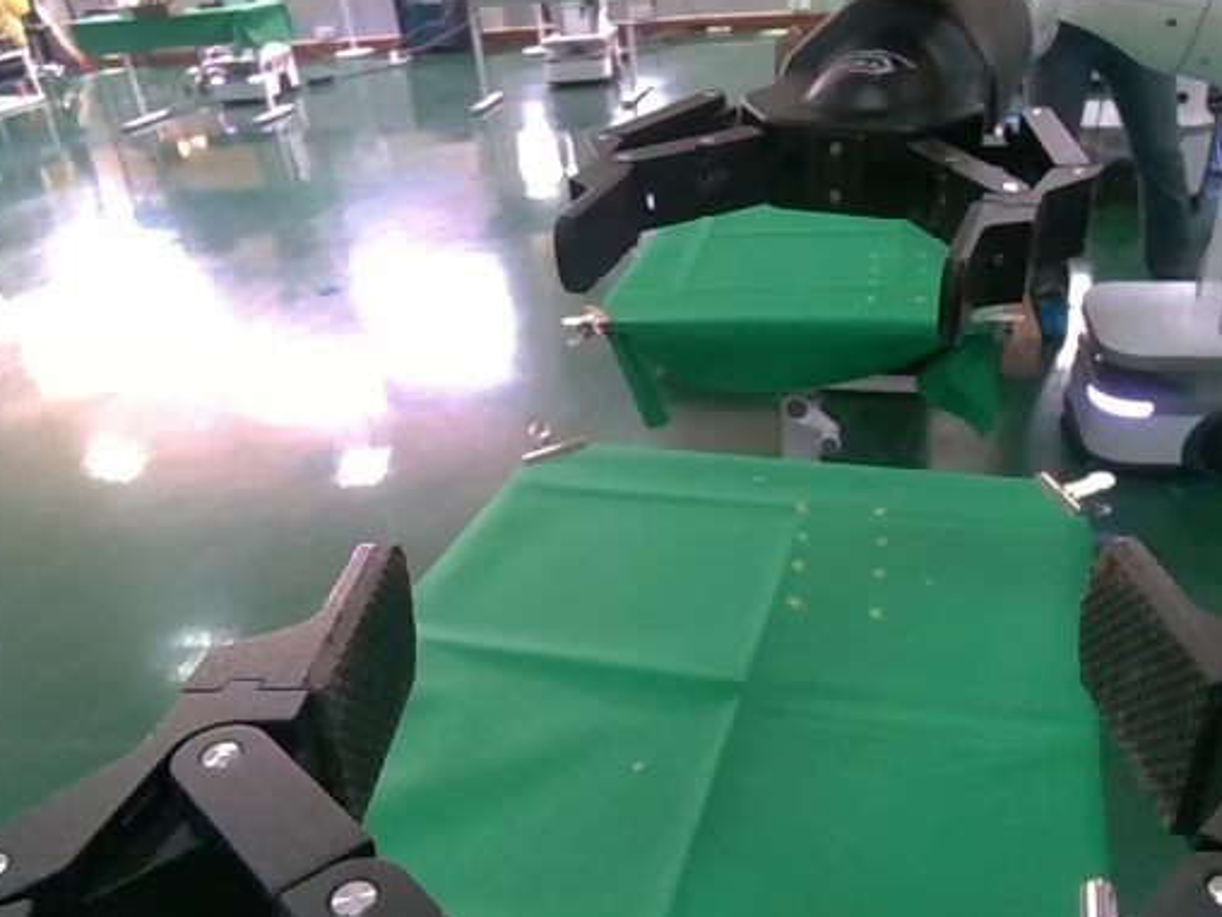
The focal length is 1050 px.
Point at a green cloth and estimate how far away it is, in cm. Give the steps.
Location: (246, 25)
Edge pixels: (76, 39), (289, 20)
Apparent size = √((289 - 76)² + (39 - 20)²) = 214 px
Physical size ≈ 120.8 cm
Depth = focal length × physical size / apparent size = 1050 × 120.8 / 214 = 592.7 cm
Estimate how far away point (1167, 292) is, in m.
2.332
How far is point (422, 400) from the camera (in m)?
2.834
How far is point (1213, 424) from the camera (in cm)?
212.1
